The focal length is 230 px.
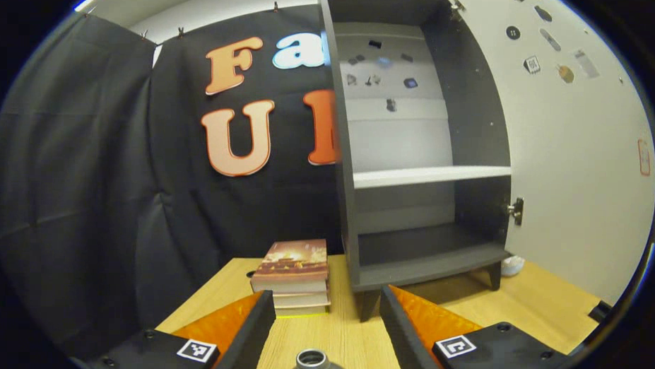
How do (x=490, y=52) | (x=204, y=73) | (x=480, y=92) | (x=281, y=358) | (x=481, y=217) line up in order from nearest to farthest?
(x=281, y=358) < (x=490, y=52) < (x=480, y=92) < (x=481, y=217) < (x=204, y=73)

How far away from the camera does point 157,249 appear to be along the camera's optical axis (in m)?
0.702

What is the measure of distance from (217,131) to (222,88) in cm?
23.0

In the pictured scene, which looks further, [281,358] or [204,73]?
[204,73]

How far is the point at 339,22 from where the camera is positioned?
61.2 cm

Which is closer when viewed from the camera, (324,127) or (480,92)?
(480,92)

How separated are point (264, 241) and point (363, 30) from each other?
3.228ft

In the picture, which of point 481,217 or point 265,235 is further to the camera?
point 265,235

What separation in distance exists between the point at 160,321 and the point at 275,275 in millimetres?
706

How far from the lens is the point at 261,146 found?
0.839 metres

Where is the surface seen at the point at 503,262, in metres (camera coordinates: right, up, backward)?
(0.484, -0.237, -0.450)

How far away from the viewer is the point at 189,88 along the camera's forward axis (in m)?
0.831

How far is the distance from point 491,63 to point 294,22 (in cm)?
93.7

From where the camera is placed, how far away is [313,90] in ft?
2.688

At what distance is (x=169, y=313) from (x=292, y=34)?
1.509 metres

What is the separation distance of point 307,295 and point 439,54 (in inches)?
34.75

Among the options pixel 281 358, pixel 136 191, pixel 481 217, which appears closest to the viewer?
pixel 281 358

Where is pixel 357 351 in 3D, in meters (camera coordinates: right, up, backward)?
(0.055, -0.350, -0.312)

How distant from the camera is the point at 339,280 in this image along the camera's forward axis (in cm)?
62.4

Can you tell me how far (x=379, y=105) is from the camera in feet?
2.114

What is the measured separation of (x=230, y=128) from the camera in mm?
842

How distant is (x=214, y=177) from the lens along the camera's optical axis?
86.3 centimetres

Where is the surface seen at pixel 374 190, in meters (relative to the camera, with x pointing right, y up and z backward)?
(0.133, -0.019, -0.637)
